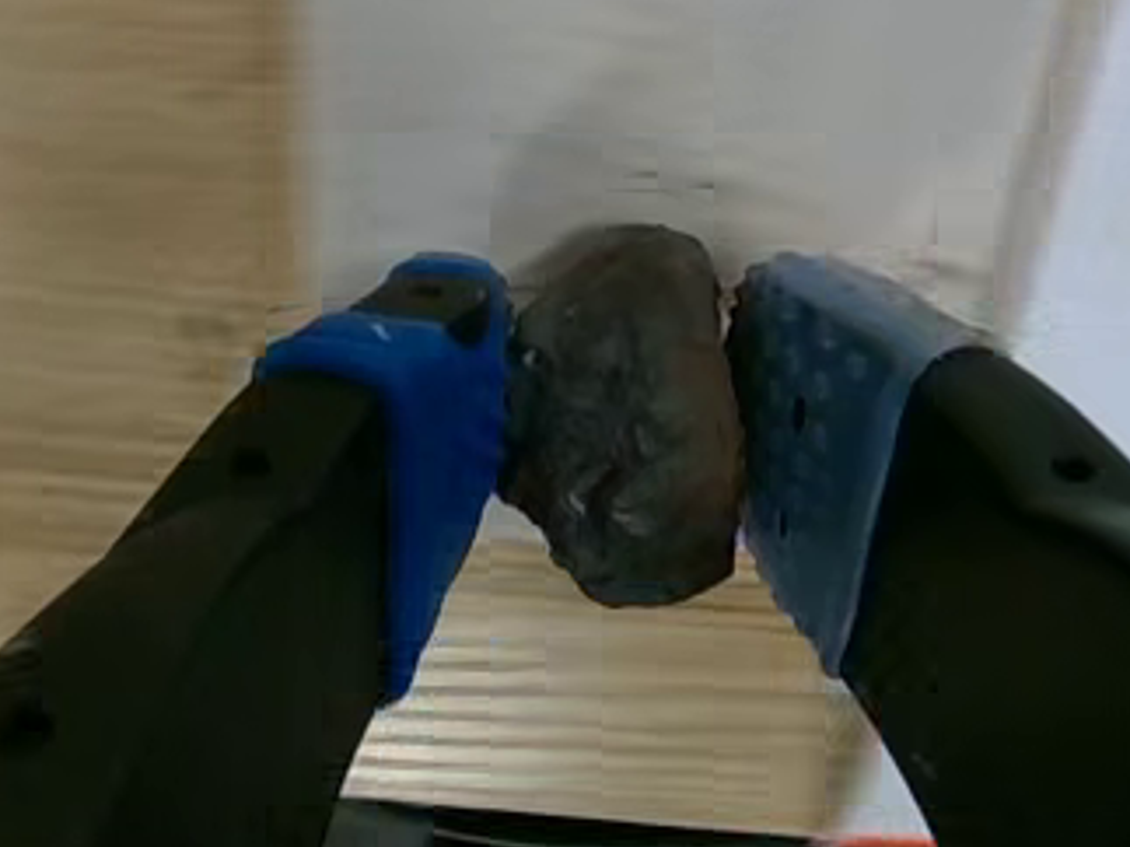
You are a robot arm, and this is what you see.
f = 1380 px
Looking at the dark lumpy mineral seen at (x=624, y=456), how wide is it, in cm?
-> 2.2 cm.
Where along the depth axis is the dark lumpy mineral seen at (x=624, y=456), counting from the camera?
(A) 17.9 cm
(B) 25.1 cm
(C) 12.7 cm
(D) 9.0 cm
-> C
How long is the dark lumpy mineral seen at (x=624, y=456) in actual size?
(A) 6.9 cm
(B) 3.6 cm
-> B
